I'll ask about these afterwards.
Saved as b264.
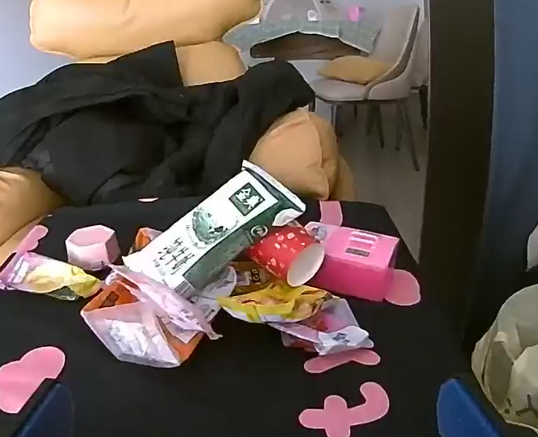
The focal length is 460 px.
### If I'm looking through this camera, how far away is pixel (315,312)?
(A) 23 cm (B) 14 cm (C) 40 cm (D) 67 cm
(C) 40 cm

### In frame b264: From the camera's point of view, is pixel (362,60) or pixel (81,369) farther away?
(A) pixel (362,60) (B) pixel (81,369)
(A) pixel (362,60)

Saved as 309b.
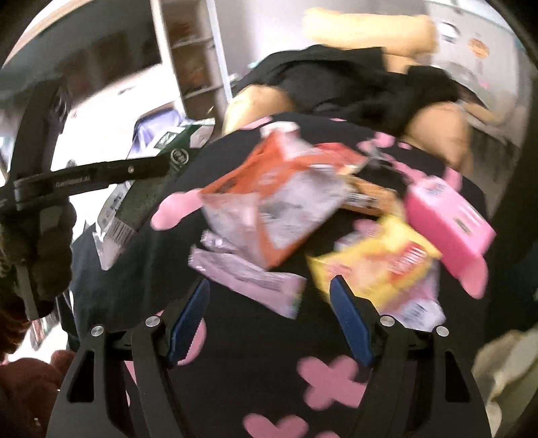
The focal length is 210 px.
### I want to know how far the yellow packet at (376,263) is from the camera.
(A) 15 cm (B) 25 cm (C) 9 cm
(A) 15 cm

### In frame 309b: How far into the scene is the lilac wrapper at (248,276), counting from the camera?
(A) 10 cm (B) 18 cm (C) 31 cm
(B) 18 cm

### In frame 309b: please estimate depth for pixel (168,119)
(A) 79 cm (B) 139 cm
(B) 139 cm

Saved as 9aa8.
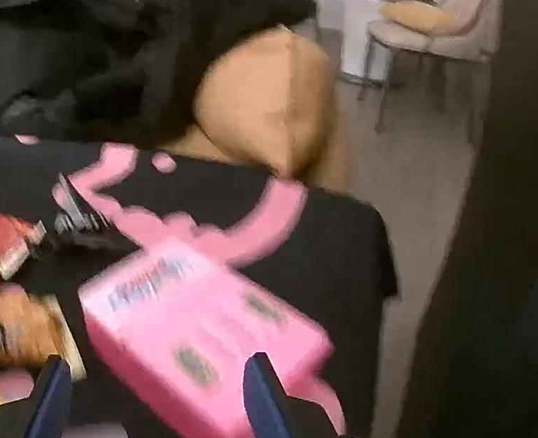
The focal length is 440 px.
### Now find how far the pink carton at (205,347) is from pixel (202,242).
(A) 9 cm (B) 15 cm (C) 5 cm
(B) 15 cm

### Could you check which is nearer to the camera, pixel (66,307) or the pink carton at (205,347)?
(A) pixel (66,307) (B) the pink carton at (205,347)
(B) the pink carton at (205,347)

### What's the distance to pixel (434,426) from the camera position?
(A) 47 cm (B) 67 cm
(A) 47 cm

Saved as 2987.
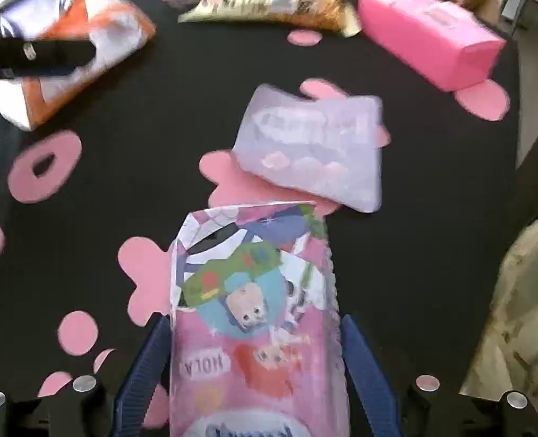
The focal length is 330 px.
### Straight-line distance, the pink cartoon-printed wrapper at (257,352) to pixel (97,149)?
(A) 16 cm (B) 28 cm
(A) 16 cm

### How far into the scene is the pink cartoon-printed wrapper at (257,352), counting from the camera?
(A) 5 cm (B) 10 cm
(B) 10 cm

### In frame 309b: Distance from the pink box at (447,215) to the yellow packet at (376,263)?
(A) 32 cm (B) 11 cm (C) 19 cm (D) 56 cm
(B) 11 cm

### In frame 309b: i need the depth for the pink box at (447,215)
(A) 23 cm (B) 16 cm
(B) 16 cm

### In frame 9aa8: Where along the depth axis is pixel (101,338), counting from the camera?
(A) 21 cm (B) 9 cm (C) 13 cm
(A) 21 cm

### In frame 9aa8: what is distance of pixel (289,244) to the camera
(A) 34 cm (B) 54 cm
(A) 34 cm

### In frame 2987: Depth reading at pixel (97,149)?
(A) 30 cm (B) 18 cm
(B) 18 cm

